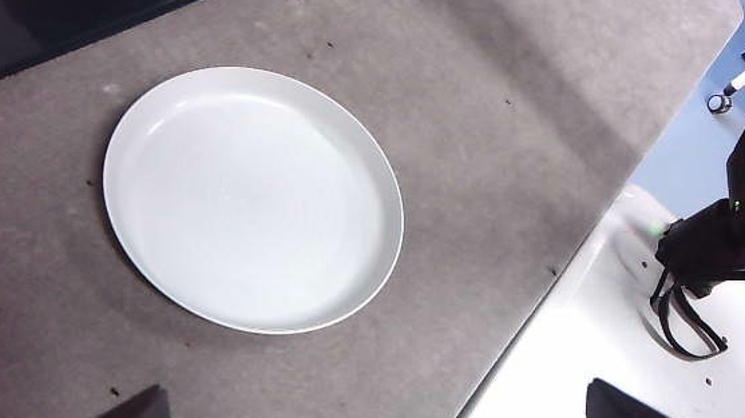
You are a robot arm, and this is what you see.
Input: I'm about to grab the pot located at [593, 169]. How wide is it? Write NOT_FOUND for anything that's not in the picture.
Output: NOT_FOUND
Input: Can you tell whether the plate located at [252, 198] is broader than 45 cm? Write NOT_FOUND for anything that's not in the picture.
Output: nope
